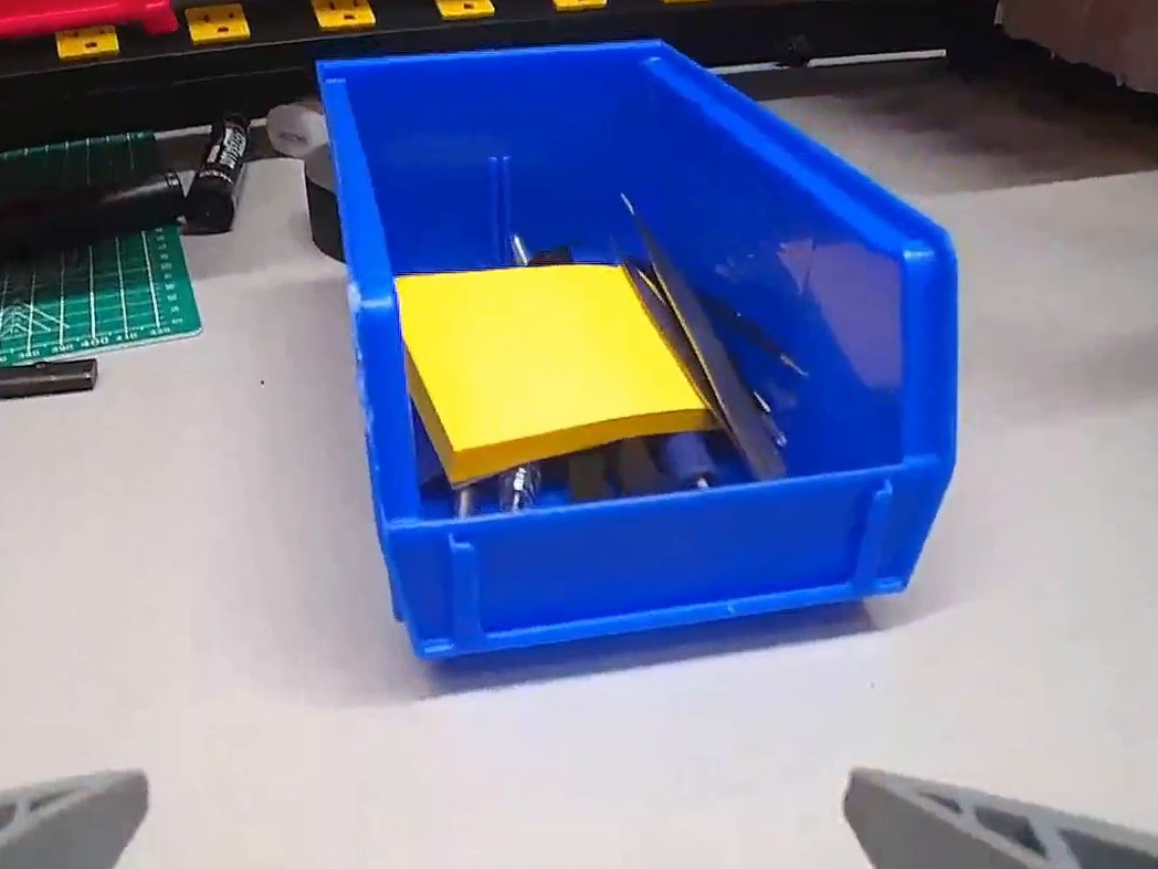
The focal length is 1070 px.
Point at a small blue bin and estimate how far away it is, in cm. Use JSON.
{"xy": [469, 154], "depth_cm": 32.3}
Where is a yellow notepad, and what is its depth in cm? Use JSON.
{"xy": [528, 359], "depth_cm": 25.5}
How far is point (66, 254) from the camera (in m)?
0.388
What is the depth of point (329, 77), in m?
0.300
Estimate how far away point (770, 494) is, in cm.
18.8
